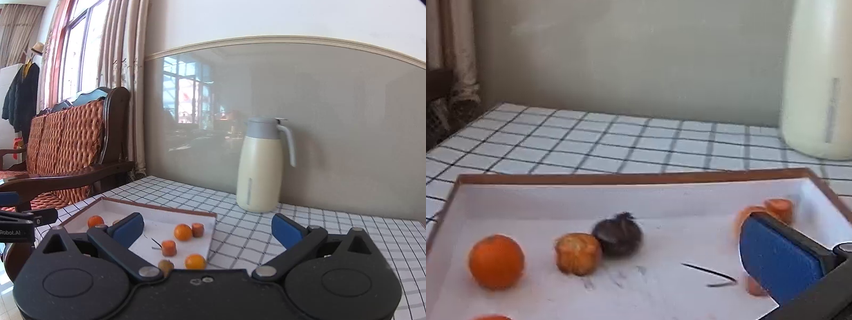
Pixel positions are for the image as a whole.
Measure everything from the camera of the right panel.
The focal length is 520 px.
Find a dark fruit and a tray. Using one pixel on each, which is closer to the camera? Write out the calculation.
Dark fruit: pixel (618, 234), depth ~ 39.7 cm
Tray: pixel (628, 184), depth ~ 45.5 cm
Compare the depths: 39.7 < 45.5
Answer: dark fruit
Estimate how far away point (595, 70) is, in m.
0.796
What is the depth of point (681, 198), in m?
0.455
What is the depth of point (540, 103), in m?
0.841
